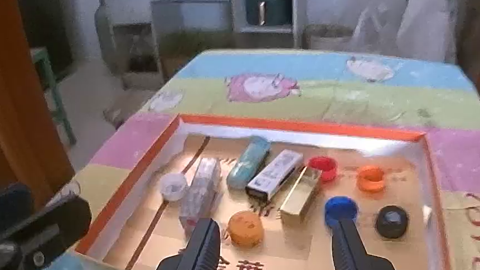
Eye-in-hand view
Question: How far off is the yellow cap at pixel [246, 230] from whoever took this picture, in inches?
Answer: 11.3 inches or so.

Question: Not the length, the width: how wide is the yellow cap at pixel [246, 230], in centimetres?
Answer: I'd put it at 2.9 centimetres.

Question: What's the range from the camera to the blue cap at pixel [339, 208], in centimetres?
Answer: It's about 29.7 centimetres away.

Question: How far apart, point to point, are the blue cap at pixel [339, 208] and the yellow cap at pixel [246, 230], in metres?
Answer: That's roughly 0.084 metres.

